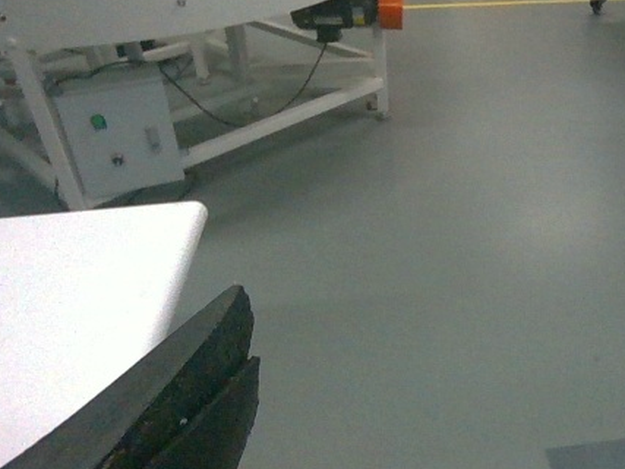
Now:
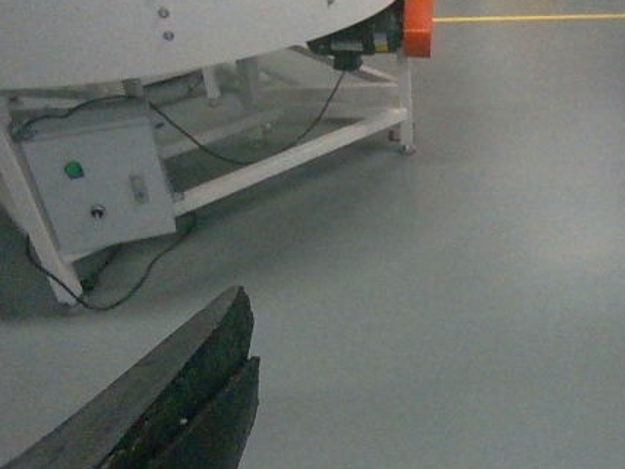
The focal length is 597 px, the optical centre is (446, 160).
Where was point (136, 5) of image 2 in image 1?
out of view
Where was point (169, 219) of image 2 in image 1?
[178, 168]
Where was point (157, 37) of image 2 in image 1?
[171, 3]
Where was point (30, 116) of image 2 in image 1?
[59, 76]
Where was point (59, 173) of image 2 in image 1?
[85, 124]
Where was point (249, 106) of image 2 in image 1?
[240, 80]
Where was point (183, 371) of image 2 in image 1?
on the gripper
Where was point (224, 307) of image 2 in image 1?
on the gripper
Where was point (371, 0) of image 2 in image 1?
out of view
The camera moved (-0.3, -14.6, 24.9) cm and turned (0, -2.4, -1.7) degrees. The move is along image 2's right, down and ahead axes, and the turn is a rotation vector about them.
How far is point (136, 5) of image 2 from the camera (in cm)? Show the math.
Same point in image 1: out of view, so can't triangulate
Depth ≈ 115.8 cm
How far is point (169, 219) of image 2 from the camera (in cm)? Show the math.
Same point in image 1: (178, 168)
Lens distortion: small
With the camera's turn undone = (178, 168) rotated by (0, 2.4, 1.7) degrees = (207, 160)
Parallax in y = 160 - 219 = -59 px
Pixels from centre = 160 - 160 = 0 px
Depth = (focal length · move down - pixels from centre · move ahead) / parallax = (597 · (-14.6) - 0 · 24.9) / (-59) = (-8716.2 - 0) / (-59) = -8716.2 / (-59) = 147.7 cm
